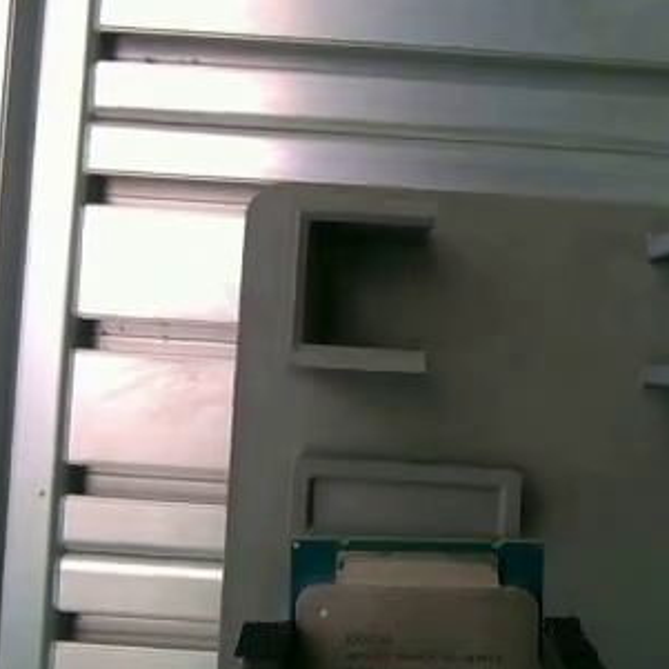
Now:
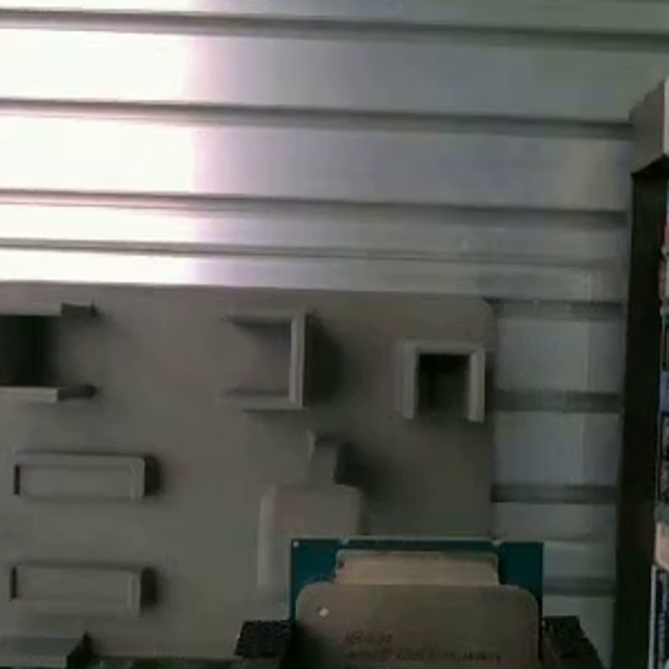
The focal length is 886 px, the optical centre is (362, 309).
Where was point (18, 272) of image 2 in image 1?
[301, 170]
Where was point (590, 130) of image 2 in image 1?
out of view
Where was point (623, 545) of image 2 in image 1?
out of view
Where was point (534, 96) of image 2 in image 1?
out of view
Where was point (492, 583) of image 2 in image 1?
on the gripper
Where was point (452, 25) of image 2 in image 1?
out of view
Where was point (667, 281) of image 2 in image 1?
out of view
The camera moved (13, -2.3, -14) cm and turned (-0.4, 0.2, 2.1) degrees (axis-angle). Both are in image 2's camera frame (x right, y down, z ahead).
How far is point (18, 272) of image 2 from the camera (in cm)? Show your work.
In image 1: (301, 170)
Lens distortion: small
With the camera's turn undone = (301, 170) rotated by (0.4, -0.2, -2.1) degrees = (293, 166)
Shift in x = 293 - 18 = 275 px
Pixels from centre = 293 - 362 = -69 px
Depth = (focal length × move right - pixels from centre × move ahead) / shift = (886 × 13 - (-69) × (-14)) / 275 = (11518 - 966) / 275 = 10552 / 275 = 38.4 cm
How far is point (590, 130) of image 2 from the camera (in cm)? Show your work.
In image 1: out of view, so can't triangulate
Depth ≈ 38.7 cm
